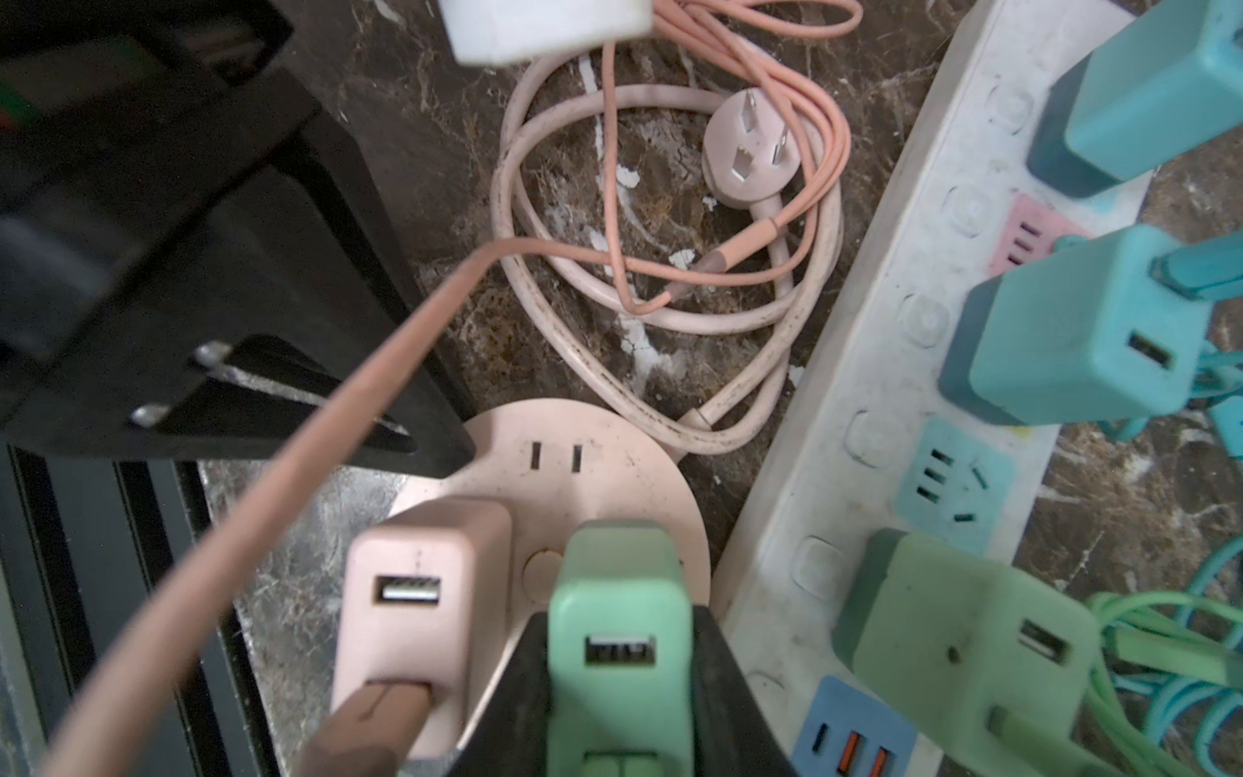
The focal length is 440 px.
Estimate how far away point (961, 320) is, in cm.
14.5
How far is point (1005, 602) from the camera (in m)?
0.093
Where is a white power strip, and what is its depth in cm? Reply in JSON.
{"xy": [865, 403], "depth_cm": 14.2}
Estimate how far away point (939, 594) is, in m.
0.106
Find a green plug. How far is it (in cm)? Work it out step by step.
Location: (619, 610)
Endpoints: (548, 648), (692, 648)
Size in the image = 692 − 548 = 144 px
Real size ≈ 2.5 cm
Distance = focal length × real size ÷ size in the image = 440 × 2.5 ÷ 144 = 7.6 cm
